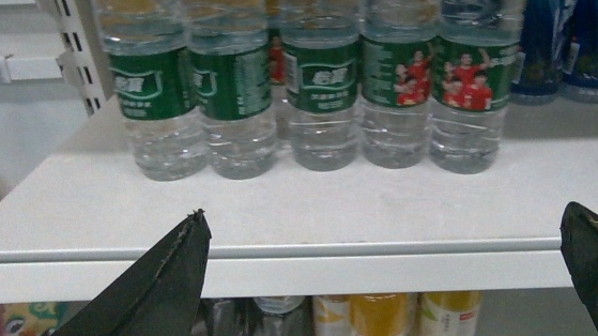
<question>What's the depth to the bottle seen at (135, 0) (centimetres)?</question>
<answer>30.4 cm, roughly.</answer>
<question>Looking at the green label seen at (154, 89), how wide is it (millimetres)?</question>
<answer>Best guess: 58 mm.</answer>
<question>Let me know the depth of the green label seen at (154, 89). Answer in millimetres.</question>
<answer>Close to 331 mm.</answer>
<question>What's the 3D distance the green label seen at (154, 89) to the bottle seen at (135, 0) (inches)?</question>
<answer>Best guess: 2.6 in.</answer>
